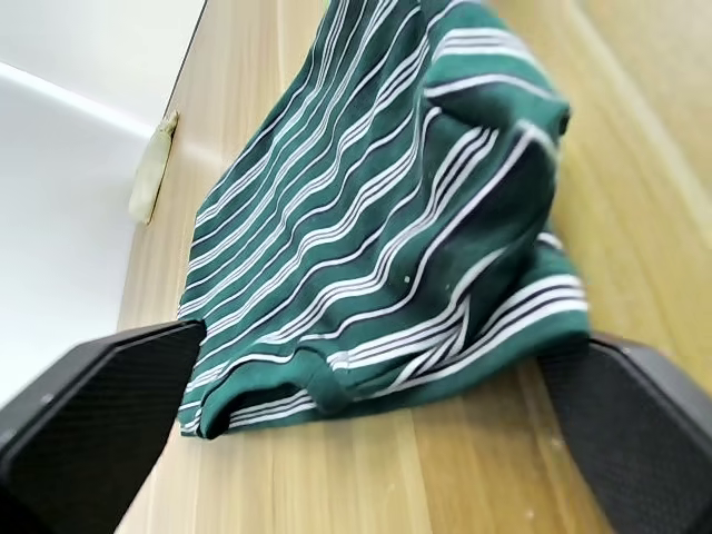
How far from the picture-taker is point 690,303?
7.7cm

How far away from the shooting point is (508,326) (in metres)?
0.087

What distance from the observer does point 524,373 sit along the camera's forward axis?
0.098 meters

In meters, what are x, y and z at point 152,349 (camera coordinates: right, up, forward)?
(-0.044, -0.013, 0.072)

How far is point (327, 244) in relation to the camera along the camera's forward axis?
0.158m

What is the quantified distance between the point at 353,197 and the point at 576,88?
0.087 meters

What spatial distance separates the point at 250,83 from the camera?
0.338 m

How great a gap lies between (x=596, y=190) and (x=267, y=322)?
0.533 ft

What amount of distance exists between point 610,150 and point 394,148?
0.241 feet

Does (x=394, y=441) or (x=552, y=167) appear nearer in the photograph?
(x=552, y=167)

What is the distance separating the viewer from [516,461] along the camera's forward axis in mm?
94

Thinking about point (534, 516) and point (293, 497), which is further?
point (293, 497)

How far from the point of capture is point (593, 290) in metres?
0.092

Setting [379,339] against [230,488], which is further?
[230,488]

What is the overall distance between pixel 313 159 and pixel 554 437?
177 mm

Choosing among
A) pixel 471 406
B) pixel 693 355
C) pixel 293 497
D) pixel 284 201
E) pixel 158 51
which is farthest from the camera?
pixel 158 51

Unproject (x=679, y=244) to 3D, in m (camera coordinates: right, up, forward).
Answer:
(0.077, 0.011, 0.081)

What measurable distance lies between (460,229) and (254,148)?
0.764 ft

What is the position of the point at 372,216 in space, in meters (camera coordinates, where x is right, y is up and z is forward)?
(0.005, 0.030, 0.140)

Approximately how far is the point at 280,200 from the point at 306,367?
4.98 inches

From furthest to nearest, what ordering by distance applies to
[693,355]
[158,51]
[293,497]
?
[158,51] → [293,497] → [693,355]

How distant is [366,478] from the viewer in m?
0.129

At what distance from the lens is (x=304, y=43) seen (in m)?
0.260
